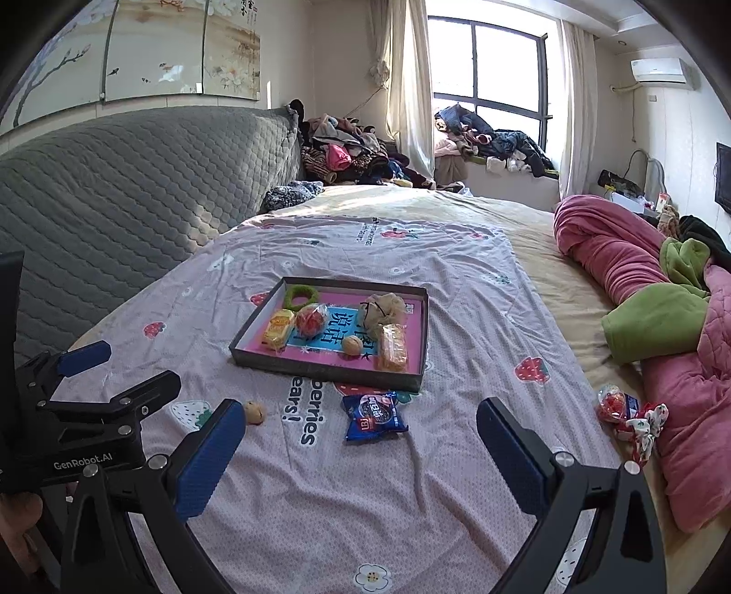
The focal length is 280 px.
Q: Please estimate how far the spot at pixel [486, 485] lies from the spot at pixel [362, 161]. Use feet. Number only.
A: 6.5
Q: Say whether the spot at pixel [362, 161] is located less than 2 feet from the camera that shot this. Yes or no?
A: no
Q: How far away from the viewer does the spot at pixel [444, 154] sit in feet? Number only.
A: 7.3
Q: Distance between the spot at pixel [145, 429] and the spot at pixel [431, 120] please
Use feet. Number only.
A: 9.1
